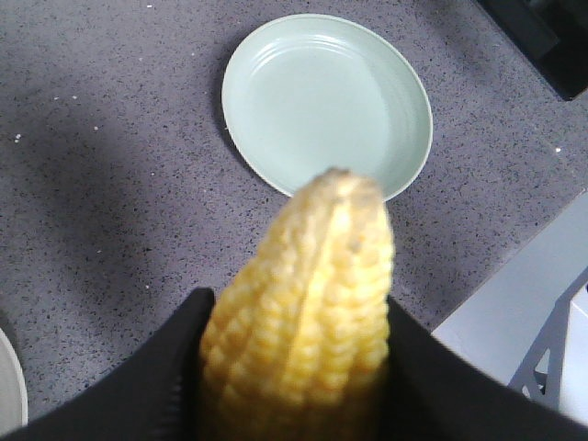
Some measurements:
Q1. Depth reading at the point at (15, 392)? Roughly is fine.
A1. 0.29 m

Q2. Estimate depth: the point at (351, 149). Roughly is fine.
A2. 0.42 m

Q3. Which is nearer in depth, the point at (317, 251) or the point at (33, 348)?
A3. the point at (317, 251)

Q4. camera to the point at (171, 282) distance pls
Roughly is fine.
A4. 0.35 m

